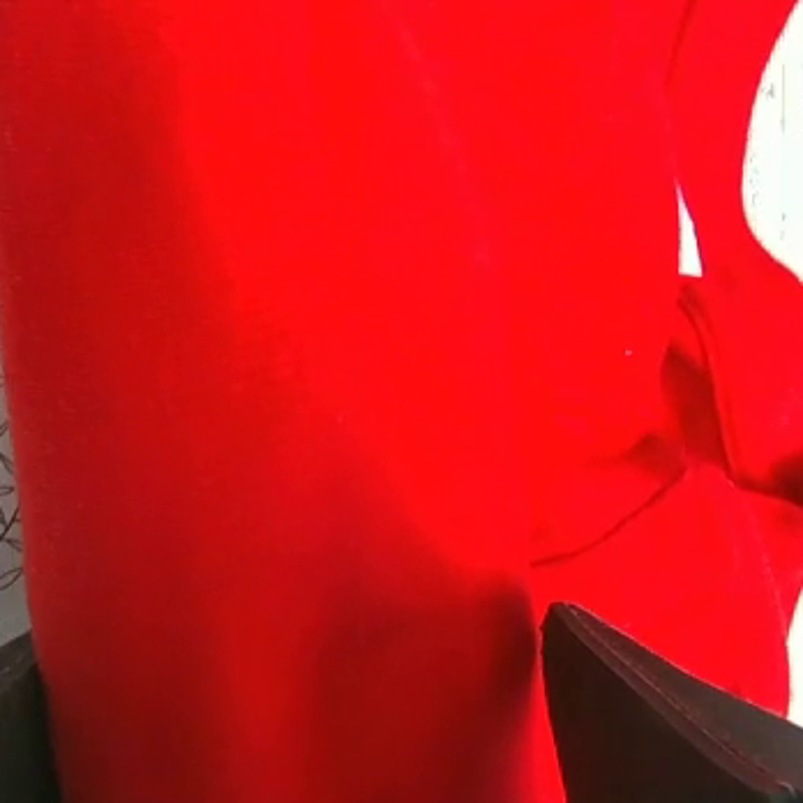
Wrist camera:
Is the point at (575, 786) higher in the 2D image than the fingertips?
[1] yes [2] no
2

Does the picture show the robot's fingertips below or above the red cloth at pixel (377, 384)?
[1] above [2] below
2

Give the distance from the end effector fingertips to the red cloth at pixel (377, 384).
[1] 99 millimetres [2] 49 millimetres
2

